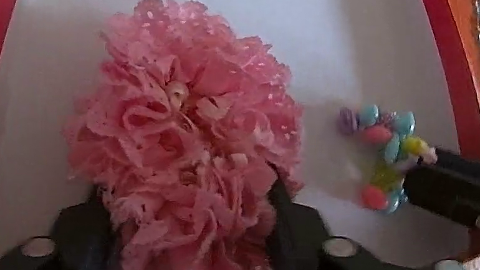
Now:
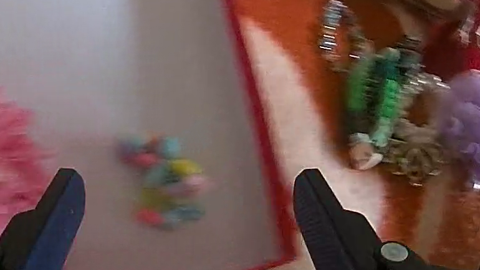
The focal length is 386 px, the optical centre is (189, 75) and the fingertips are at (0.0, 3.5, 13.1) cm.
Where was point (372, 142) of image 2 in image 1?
out of view
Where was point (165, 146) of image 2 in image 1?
[394, 119]
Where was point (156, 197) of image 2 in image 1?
[388, 177]
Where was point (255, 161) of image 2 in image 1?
[463, 144]
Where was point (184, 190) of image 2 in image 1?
[416, 169]
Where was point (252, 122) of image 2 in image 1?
[459, 103]
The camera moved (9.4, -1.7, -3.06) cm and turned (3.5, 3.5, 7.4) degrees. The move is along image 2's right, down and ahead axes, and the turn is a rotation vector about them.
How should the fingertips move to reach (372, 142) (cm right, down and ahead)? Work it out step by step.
Same point in image 1: out of view, so can't triangulate
Depth ≈ 21.2 cm
Right of the camera ≈ 11.1 cm
Down from the camera ≈ 4.1 cm
Offset = (right, down, depth) - fingertips = (11.1, 4.1, 21.2) - (0.0, 3.5, 13.1) = (11.1, 0.6, 8.1) cm
Between the fingers? no
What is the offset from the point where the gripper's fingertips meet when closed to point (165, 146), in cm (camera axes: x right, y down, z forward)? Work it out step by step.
Same point in image 1: (394, 119)
Lens distortion: too large to triangulate
Depth ≈ 17.9 cm
Right of the camera = (x - centre x) · depth / focal length = (165 - 189) · 17.9 / 386 = -1.1 cm
Down from the camera = (y - centre y) · depth / focal length = (146 - 75) · 17.9 / 386 = 3.3 cm
Offset = (right, down, depth) - fingertips = (-1.1, 3.3, 17.9) - (0.0, 3.5, 13.1) = (-1.1, -0.2, 4.8) cm
Between the fingers? no
